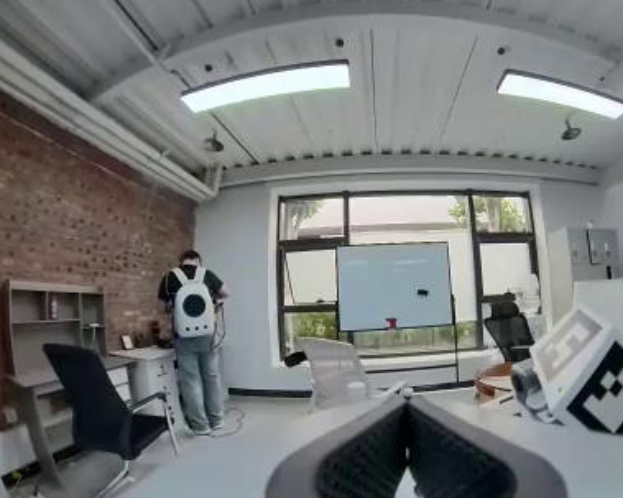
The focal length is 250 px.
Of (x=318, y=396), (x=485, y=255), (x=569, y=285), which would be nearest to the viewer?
(x=318, y=396)

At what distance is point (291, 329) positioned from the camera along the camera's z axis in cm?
332.4

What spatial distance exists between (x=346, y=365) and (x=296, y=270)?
7.524 feet

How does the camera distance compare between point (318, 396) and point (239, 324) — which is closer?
point (318, 396)

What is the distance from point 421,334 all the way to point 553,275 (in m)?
1.86

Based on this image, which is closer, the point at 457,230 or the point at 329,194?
the point at 457,230

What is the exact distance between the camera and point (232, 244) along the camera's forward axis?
3412 millimetres

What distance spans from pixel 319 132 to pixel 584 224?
373.9 cm

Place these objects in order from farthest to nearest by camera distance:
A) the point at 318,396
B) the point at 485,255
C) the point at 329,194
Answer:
the point at 329,194 > the point at 485,255 > the point at 318,396

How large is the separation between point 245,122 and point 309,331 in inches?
99.99

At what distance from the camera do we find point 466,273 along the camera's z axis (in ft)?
9.02

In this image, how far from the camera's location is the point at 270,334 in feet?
10.00

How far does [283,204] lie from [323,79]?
2.20 meters

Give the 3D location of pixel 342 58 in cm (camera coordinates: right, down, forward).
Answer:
(13.8, -143.8, 169.2)

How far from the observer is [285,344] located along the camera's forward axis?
3.27 m

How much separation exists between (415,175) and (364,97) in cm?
131.6

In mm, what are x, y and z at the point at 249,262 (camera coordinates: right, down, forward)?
(-794, 159, 3304)

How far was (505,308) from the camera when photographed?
1.79m

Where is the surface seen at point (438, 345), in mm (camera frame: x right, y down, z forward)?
(1496, 1195, 2612)

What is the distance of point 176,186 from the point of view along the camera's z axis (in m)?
3.11

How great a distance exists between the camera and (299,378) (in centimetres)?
284.7

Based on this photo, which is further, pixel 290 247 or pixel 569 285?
pixel 290 247

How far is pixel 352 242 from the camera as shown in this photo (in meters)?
3.25
